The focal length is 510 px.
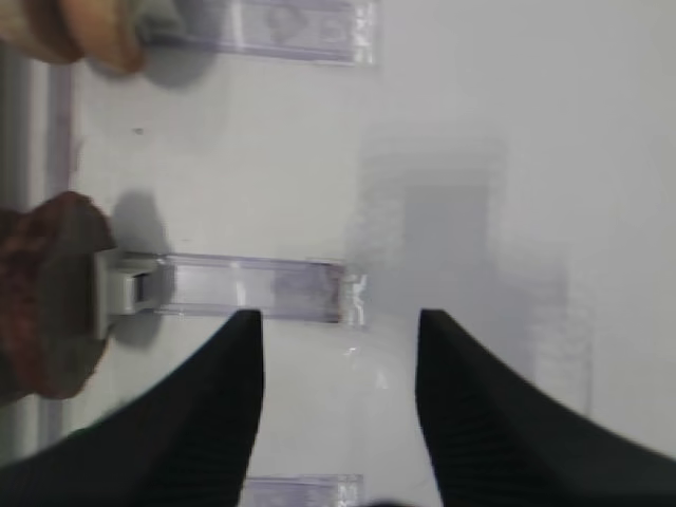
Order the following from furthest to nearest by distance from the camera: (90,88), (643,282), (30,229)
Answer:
(643,282) > (90,88) > (30,229)

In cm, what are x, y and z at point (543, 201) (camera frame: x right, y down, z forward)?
(11.8, -2.1, 30.1)

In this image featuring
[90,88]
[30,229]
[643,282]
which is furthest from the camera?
[643,282]

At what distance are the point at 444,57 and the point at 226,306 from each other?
18.7 centimetres

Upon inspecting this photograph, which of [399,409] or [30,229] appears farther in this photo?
[399,409]

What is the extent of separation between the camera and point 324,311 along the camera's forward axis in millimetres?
296

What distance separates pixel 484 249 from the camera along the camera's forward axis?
0.300 m

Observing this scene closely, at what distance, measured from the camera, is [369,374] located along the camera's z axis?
0.299 meters

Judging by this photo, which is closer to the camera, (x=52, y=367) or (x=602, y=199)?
(x=52, y=367)

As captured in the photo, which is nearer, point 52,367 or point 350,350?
point 52,367

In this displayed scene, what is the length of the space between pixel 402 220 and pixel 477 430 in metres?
0.221

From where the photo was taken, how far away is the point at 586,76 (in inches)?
11.76

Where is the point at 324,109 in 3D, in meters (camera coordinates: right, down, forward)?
(-0.009, -0.072, 0.289)

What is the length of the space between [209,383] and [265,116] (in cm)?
22.4

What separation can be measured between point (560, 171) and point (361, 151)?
0.381 ft

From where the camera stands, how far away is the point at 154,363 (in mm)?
290

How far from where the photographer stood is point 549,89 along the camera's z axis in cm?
29.8

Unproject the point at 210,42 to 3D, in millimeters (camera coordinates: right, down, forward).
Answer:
(-71, -106, 283)

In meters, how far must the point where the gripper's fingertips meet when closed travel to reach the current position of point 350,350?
0.180

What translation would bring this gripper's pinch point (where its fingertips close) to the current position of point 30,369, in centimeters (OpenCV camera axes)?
(-12.0, 2.6, 7.9)

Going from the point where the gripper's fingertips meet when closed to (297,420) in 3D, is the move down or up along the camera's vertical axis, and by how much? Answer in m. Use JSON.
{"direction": "down", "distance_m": 0.080}

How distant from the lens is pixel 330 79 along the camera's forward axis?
28.9 cm

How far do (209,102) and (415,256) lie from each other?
14.4 centimetres

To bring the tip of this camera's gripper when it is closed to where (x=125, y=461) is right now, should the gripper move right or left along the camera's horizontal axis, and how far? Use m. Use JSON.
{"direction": "left", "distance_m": 0.025}

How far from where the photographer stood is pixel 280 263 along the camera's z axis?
0.959 ft

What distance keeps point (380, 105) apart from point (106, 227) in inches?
6.27

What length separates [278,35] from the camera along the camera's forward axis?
0.285m
